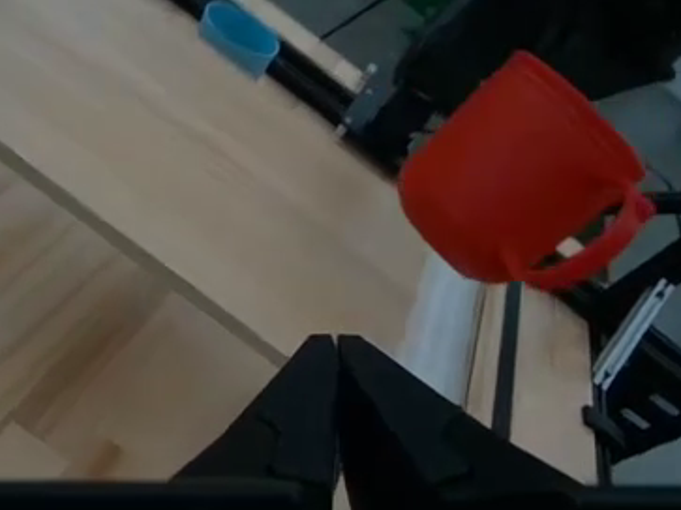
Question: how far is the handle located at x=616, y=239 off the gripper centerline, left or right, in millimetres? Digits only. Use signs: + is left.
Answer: -119

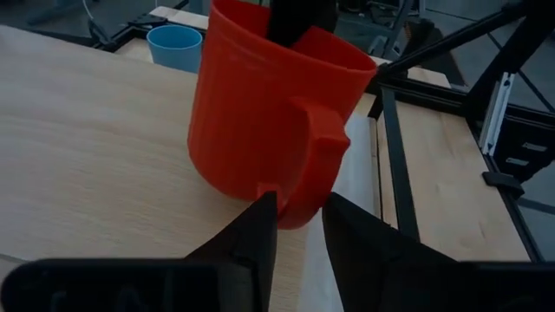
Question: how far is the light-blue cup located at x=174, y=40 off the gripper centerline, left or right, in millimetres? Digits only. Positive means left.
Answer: 175

